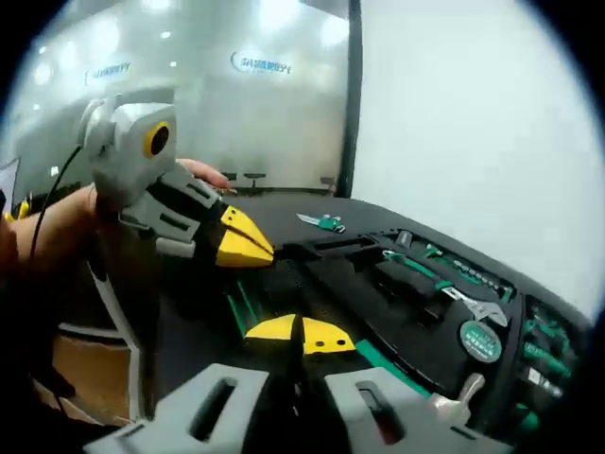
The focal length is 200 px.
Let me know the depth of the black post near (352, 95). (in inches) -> ~30.4 inches
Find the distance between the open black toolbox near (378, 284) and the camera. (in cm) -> ~19.0 centimetres
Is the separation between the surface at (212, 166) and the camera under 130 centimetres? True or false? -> True
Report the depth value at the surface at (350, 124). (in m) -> ~0.820 metres
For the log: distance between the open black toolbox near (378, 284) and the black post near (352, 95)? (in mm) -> ~910 millimetres
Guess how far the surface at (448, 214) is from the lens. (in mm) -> ~502 millimetres
